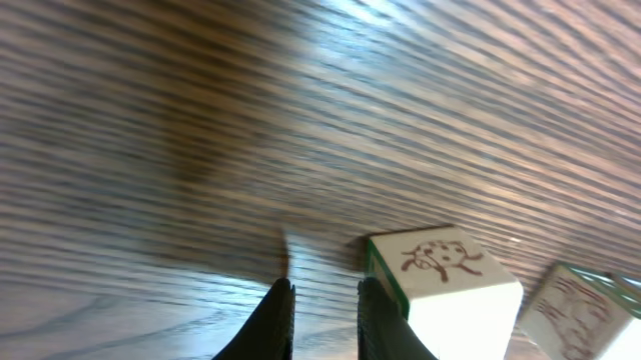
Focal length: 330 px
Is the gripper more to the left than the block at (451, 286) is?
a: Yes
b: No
a
